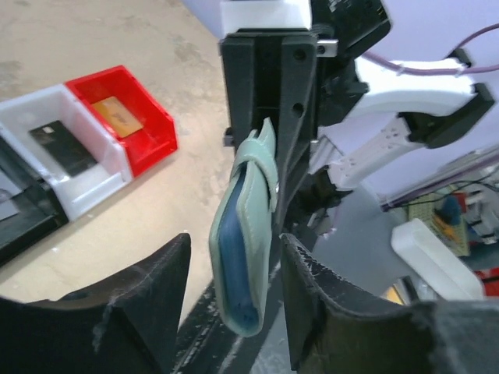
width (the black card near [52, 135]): 48 mm
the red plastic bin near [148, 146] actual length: 183 mm
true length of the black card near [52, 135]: 100 mm
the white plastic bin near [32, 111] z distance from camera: 462 mm
